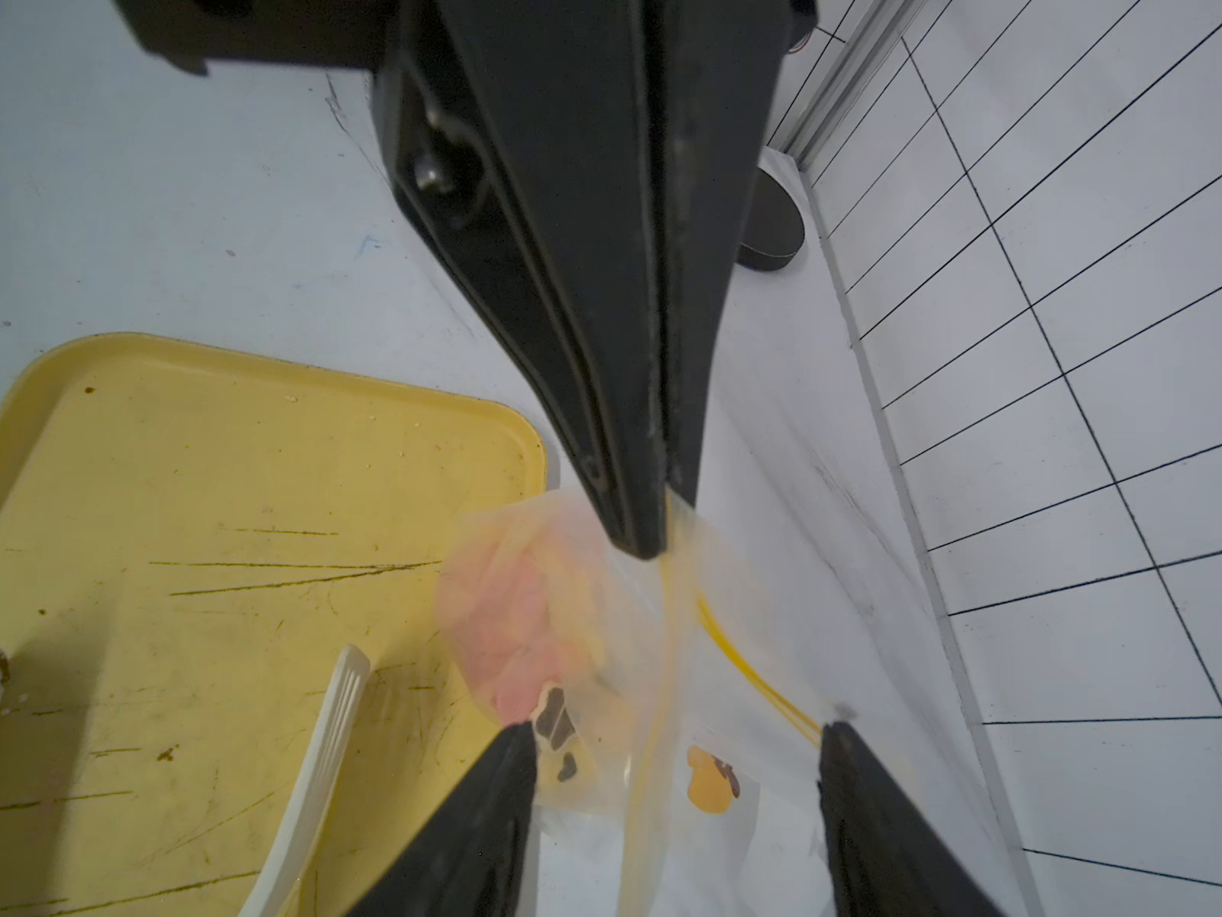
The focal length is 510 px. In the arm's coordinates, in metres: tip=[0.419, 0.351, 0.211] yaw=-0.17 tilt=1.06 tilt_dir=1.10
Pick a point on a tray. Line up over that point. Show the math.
Tray: at (163, 444)
Going straight down, the gripper lands at: (489, 762)
Gap right in the picture ≈ -0.165 m
Gap up in the picture ≈ 0.116 m
Picture right, in the arm's axes = (cos(yaw), sin(yaw)) = (cos(-0.17), sin(-0.17)) = (0.986, -0.169)
Picture up, in the arm's axes = (-sin(yaw), cos(yaw)) = (0.169, 0.986)
Move = gap right · picture right + gap up · picture up = -0.165 · (0.986, -0.169) + 0.116 · (0.169, 0.986) = (-0.143, 0.142) m
New position = tip + move = (0.419, 0.351) + (-0.143, 0.142) = (0.276, 0.493) m
Distance to move = √((-0.143)² + 0.142²) = 0.202 m
Lined up before the move (within 0.02 m)? 0.202 ≥ 0.02, so no
